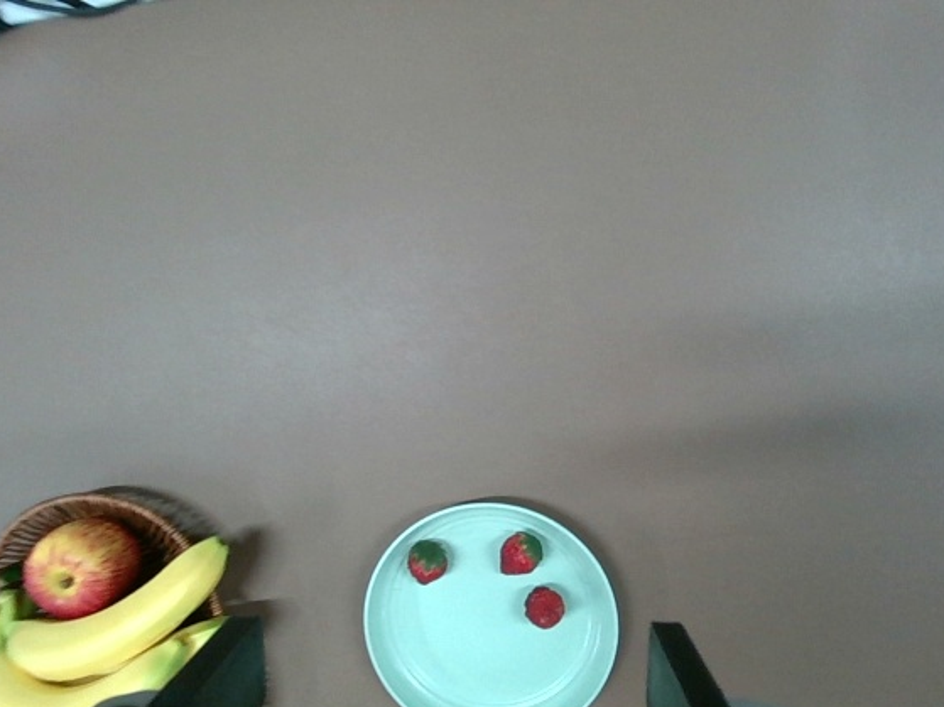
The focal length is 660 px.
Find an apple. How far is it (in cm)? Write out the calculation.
Location: (80, 566)
Endpoints: (61, 525), (103, 608)
Apparent size = √((103 - 61)² + (608 - 525)²) = 93 px
Actual size ≈ 7.0 cm
Distance from the camera = focal length · actual size / apparent size = 660 · 7.0 / 93 = 49.7 cm
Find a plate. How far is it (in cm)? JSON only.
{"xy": [461, 677], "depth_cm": 53.6}
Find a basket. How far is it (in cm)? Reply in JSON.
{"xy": [54, 512], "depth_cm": 51.8}
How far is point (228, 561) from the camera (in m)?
0.55
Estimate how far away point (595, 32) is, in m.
0.47
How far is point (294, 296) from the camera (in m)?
0.51
